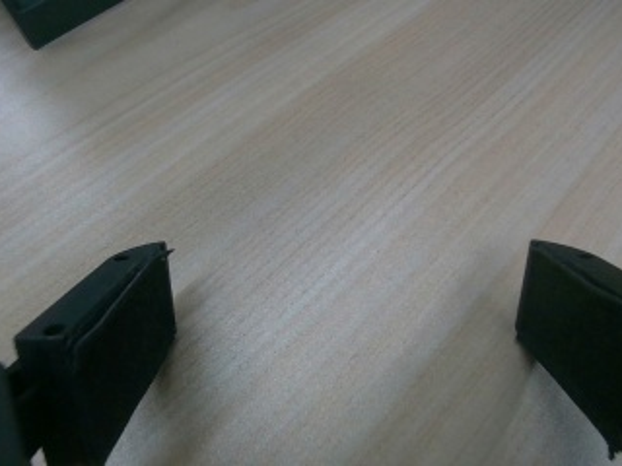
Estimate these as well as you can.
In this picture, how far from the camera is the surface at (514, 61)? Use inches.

I'd say 5.9 in.

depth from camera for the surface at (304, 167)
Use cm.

The surface at (304, 167) sits about 12.7 cm away.

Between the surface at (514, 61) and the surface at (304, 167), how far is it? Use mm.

My estimate is 90 mm.

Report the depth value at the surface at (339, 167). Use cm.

Roughly 12.7 cm from the viewpoint.

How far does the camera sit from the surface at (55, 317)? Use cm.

It's 6.1 cm away.

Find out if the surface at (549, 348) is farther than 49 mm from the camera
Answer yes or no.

Yes

